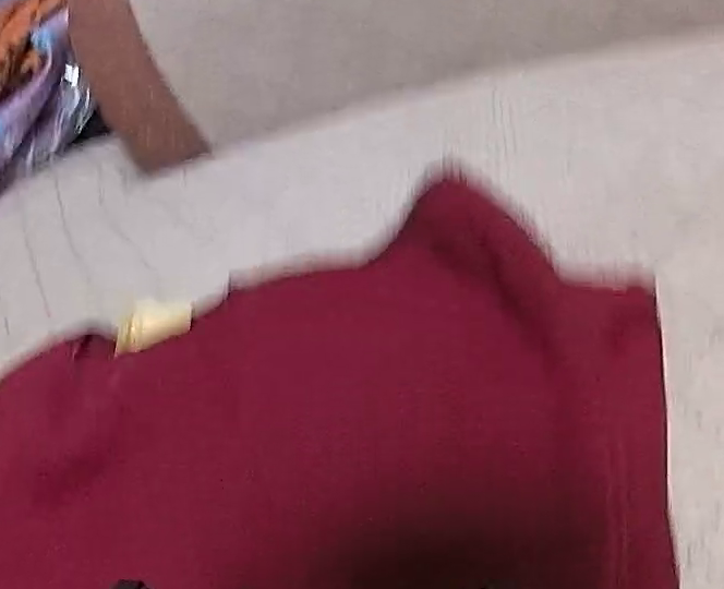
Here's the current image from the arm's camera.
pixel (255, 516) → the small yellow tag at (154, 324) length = 14.3 cm
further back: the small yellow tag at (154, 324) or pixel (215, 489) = the small yellow tag at (154, 324)
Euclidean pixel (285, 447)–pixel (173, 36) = 34.4 cm
